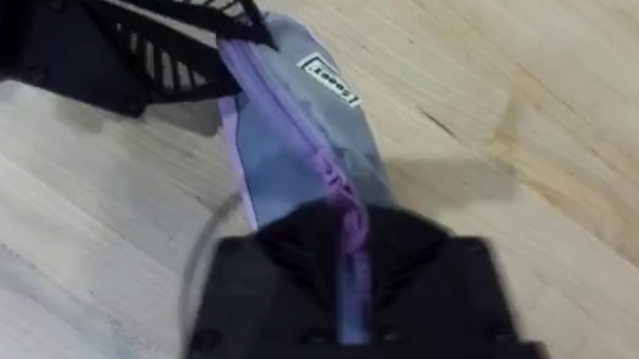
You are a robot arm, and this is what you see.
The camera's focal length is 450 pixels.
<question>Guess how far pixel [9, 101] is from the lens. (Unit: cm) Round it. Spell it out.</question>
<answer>Thirty centimetres</answer>
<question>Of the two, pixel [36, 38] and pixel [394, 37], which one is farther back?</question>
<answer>Pixel [394, 37]</answer>
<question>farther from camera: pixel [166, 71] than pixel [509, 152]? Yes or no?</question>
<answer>No</answer>
